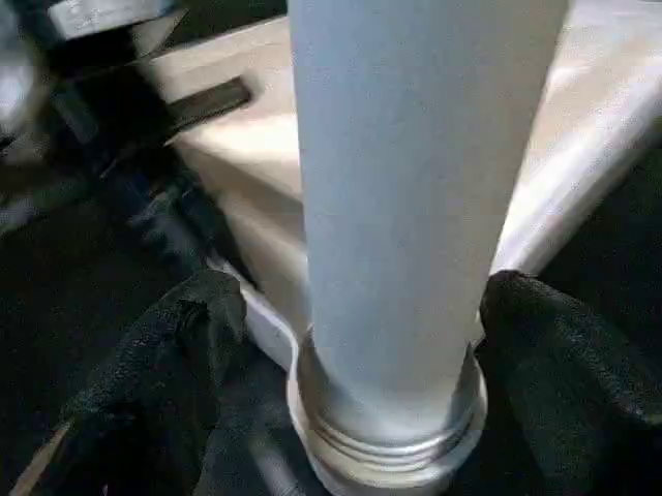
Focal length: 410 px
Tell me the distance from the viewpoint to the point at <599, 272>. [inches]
7.6 in
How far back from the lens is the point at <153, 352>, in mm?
67 mm
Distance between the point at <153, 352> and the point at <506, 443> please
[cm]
12.6 cm
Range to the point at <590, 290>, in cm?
18.5 cm
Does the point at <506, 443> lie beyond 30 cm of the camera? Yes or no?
no
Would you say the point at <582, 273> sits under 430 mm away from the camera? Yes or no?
yes
